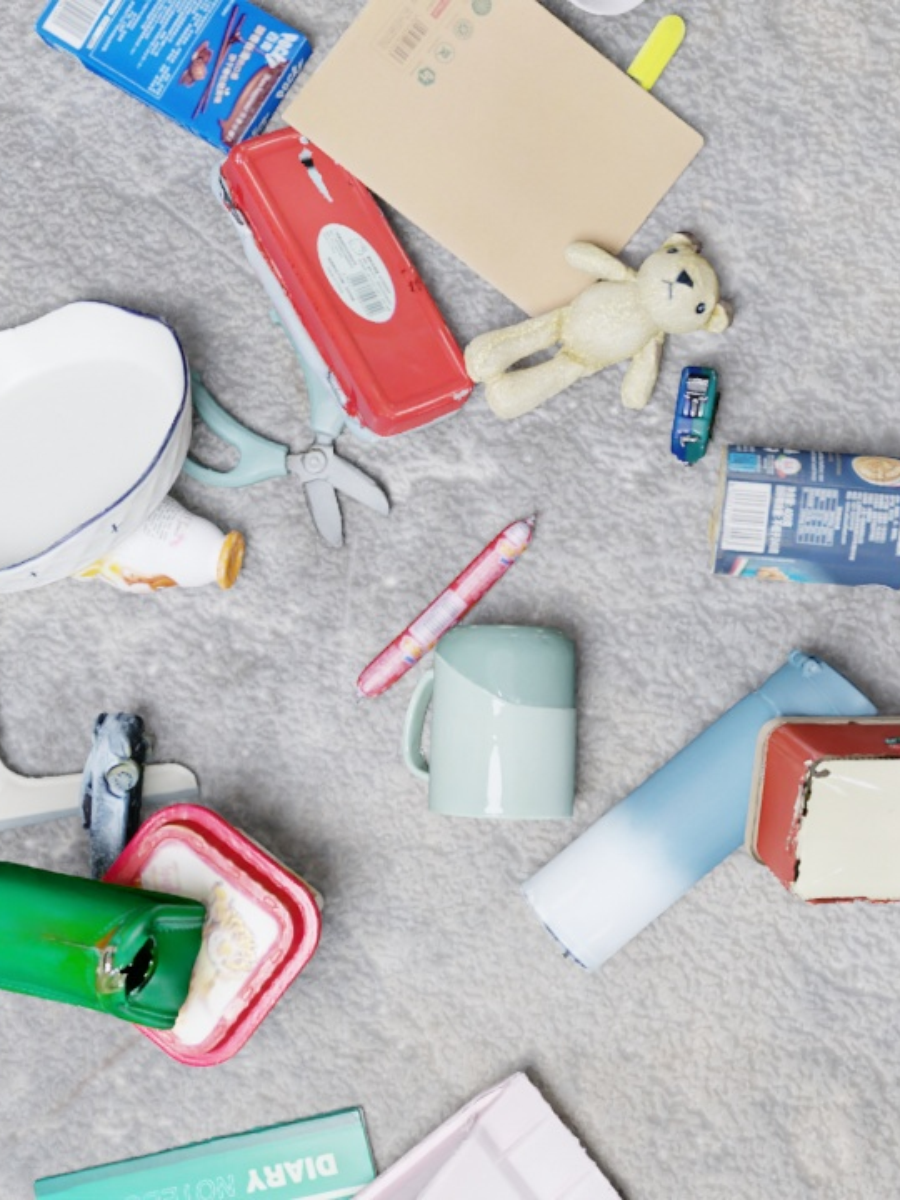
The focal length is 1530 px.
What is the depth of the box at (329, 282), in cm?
90.9
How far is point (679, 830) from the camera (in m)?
0.83
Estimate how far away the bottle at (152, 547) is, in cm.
91.3
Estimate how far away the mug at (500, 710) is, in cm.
87.8
